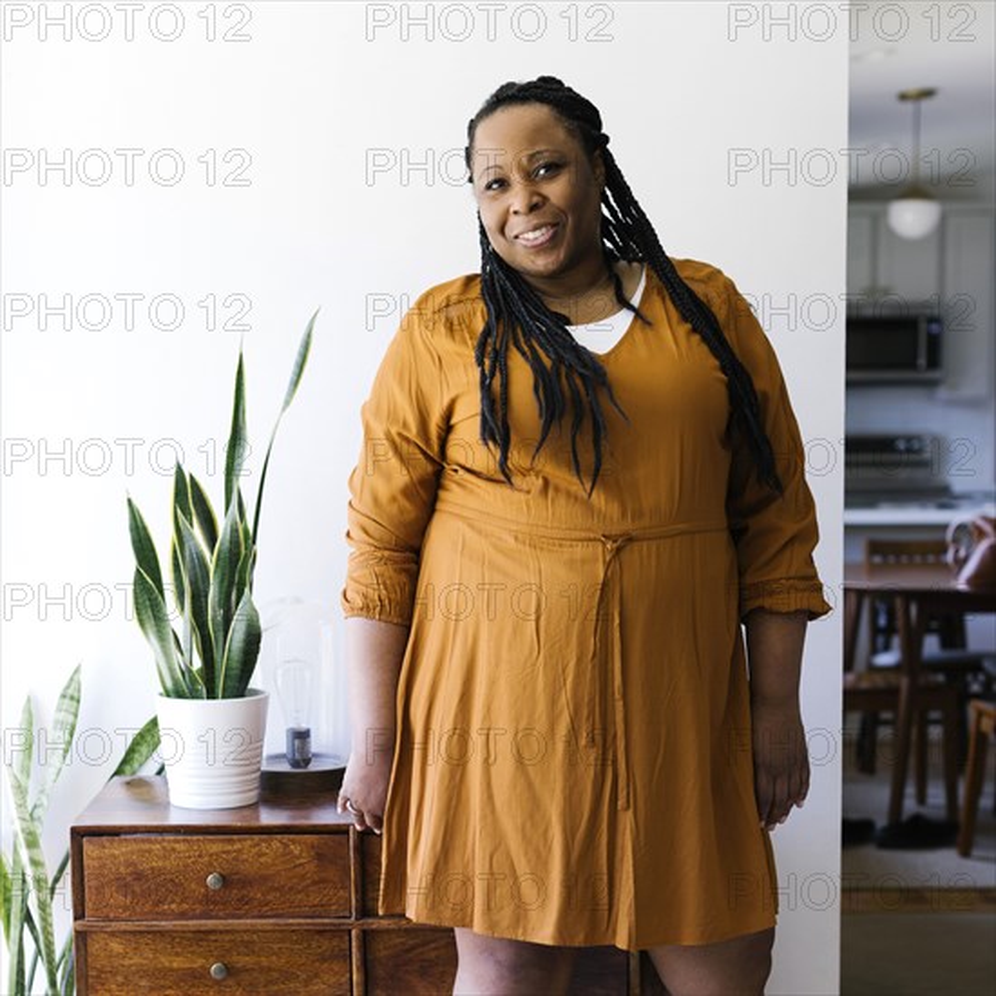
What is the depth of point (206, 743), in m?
2.07
